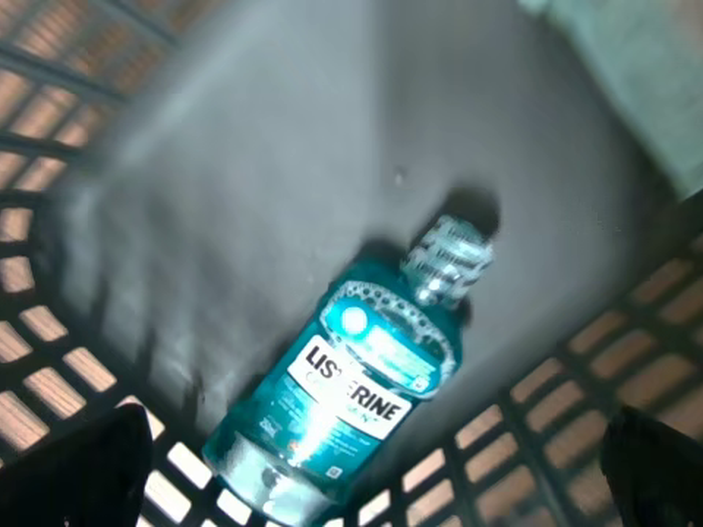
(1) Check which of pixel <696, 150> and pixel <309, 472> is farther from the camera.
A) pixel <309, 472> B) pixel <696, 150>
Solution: A) pixel <309, 472>
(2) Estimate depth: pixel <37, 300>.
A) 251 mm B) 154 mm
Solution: A) 251 mm
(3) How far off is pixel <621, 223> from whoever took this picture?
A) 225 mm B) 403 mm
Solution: A) 225 mm
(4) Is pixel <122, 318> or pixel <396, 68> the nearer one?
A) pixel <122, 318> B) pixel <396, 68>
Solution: B) pixel <396, 68>
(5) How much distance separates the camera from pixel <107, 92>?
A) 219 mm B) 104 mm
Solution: A) 219 mm
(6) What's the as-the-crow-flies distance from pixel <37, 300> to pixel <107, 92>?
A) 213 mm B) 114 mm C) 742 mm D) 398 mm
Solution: B) 114 mm
